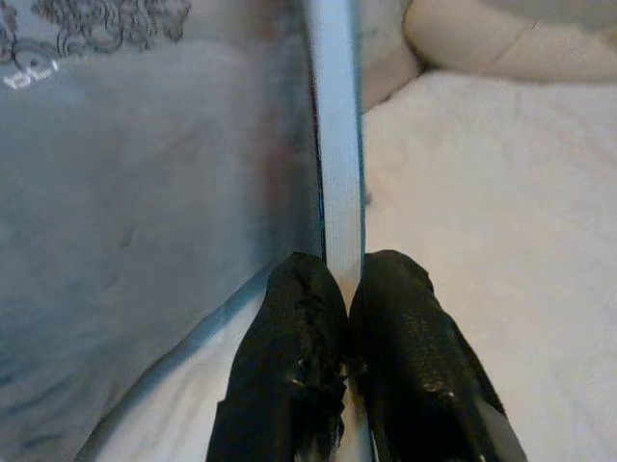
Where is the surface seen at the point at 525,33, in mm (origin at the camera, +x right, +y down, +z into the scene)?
(510, -454, 907)

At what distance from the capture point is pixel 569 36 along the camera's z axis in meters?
0.89

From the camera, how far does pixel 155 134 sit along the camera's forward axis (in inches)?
11.19

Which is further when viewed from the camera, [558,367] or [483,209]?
[483,209]

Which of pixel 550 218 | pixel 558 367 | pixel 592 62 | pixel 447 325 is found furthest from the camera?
pixel 592 62

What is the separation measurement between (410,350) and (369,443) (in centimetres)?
2.6

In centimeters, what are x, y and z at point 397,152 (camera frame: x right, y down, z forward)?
(14.4, -11.9, 62.1)

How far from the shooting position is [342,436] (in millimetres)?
73

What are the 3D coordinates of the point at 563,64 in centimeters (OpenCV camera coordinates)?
(57.7, -36.7, 87.5)

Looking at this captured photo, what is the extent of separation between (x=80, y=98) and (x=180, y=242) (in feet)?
0.40

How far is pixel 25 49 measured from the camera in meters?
0.33

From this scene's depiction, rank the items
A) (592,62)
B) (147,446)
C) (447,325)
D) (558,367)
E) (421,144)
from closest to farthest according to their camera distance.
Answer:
1. (447,325)
2. (147,446)
3. (558,367)
4. (421,144)
5. (592,62)

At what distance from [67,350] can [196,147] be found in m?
0.16

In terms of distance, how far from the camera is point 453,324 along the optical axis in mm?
69

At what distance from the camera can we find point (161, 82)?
12.30 inches

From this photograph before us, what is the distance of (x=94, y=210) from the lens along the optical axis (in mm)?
244

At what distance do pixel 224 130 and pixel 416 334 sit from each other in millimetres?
287

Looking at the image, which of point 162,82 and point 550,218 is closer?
point 162,82

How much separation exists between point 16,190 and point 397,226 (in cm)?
35.6

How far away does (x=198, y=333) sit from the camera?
0.33 m

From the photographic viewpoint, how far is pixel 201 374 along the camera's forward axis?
11.69 inches

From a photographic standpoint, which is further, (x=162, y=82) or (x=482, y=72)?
(x=482, y=72)

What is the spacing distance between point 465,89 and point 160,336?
84.0cm
